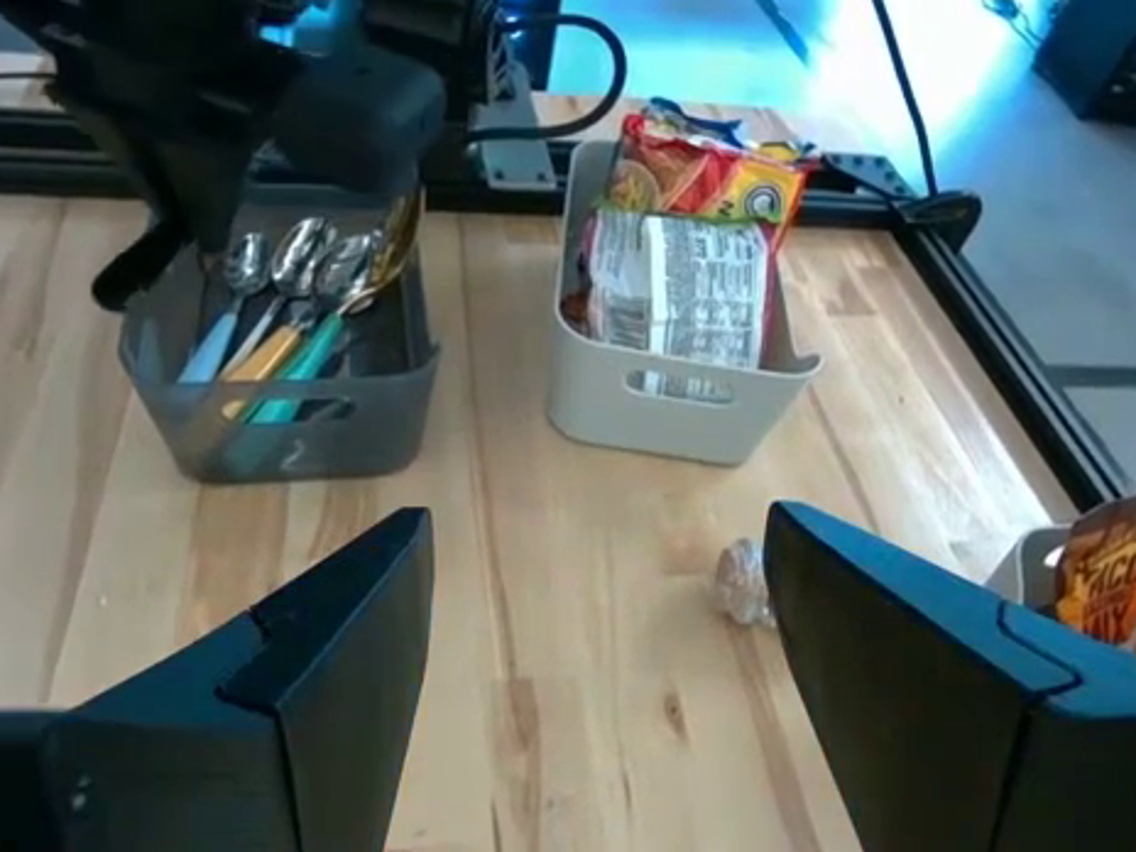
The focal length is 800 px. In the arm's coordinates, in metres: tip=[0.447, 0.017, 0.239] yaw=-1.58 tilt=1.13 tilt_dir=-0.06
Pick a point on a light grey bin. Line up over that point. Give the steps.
Light grey bin: at (603, 410)
Where the gripper would land: below the picture
Error right in the picture ≈ 0.042 m
Error up in the picture ≈ 0.230 m
Picture right, in the arm's axes = (cos(yaw), sin(yaw)) = (cos(-1.58), sin(-1.58)) = (-0.009, -1.000)
Picture up, in the arm's axes = (-sin(yaw), cos(yaw)) = (1.000, -0.009)
Move = error right * picture right + error up * picture up = 0.042 * (-0.009, -1.000) + 0.230 * (1.000, -0.009) = (0.230, -0.044) m
Goal = tip + move = (0.447, 0.017) + (0.230, -0.044) = (0.677, -0.027) m
Length of the move = sqrt(0.230^2 + (-0.044)^2) = 0.234 m
Lined up before the move (within 0.02 m)? 0.234 >= 0.02, so no
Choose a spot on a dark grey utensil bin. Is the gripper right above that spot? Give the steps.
Dark grey utensil bin: at (353, 434)
Where the gripper would land: below the picture
Error right in the picture ≈ -0.082 m
Error up in the picture ≈ 0.192 m
Picture right, in the arm's axes = (cos(yaw), sin(yaw)) = (cos(-1.58), sin(-1.58)) = (-0.009, -1.000)
Picture up, in the arm's axes = (-sin(yaw), cos(yaw)) = (1.000, -0.009)
Move = error right * picture right + error up * picture up = -0.082 * (-0.009, -1.000) + 0.192 * (1.000, -0.009) = (0.193, 0.080) m
Goal = tip + move = (0.447, 0.017) + (0.193, 0.080) = (0.640, 0.097) m
Length of the move = sqrt(0.193^2 + 0.080^2) = 0.209 m
Lined up (within 0.02 m)? 0.209 >= 0.02, so no
